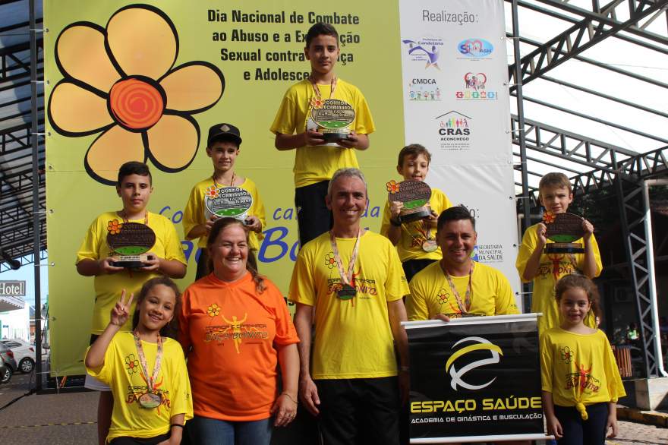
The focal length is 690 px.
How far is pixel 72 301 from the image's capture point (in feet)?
18.6

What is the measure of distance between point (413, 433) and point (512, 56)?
407 inches

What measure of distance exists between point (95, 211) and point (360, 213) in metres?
3.38

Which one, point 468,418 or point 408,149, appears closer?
point 468,418

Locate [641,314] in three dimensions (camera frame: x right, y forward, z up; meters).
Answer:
(6.38, 14.30, -1.92)

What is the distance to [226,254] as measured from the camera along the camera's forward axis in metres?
2.98

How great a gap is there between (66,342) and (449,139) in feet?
12.4

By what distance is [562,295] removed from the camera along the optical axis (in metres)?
3.59

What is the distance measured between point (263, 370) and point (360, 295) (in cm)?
52

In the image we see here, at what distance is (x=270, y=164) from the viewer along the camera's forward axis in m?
6.00

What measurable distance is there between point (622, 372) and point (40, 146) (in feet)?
52.7

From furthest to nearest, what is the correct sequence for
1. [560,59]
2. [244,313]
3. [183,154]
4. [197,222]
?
[560,59] → [183,154] → [197,222] → [244,313]

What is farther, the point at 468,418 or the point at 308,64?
the point at 308,64

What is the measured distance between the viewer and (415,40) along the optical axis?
20.8ft

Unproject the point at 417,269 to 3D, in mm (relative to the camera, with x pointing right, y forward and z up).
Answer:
(488, 4004, -272)

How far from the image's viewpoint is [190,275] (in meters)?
5.81

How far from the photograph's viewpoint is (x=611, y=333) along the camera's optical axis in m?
23.5

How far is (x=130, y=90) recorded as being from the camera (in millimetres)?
5922

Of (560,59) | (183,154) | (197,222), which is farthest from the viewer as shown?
(560,59)

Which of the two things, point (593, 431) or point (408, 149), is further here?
point (408, 149)

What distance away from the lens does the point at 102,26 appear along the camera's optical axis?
5.91 m

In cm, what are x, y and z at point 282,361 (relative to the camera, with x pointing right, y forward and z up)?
(-22, 293, -59)

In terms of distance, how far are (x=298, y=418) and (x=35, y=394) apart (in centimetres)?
421
